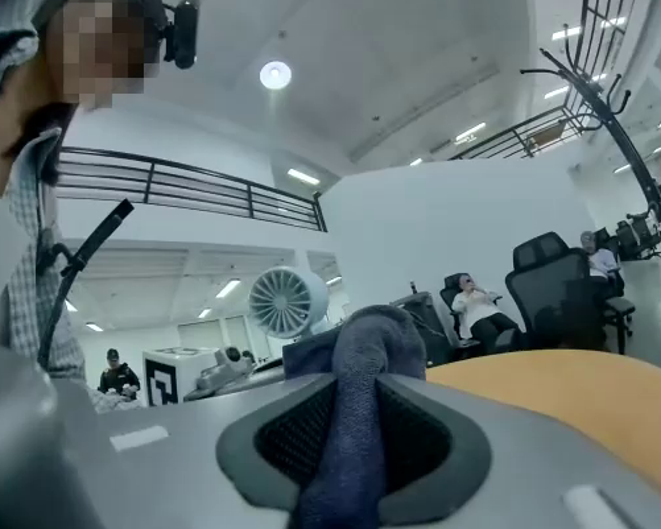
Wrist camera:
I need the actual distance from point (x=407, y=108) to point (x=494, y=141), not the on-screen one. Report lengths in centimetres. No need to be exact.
226 cm.
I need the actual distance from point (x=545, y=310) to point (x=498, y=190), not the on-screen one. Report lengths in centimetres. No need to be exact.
184 cm.
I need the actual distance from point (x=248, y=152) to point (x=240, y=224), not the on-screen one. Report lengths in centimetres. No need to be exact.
182 cm.
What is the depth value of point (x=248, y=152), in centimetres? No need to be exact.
342 cm.
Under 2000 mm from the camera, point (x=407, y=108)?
No.
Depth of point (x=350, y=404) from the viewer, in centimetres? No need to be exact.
9 cm.
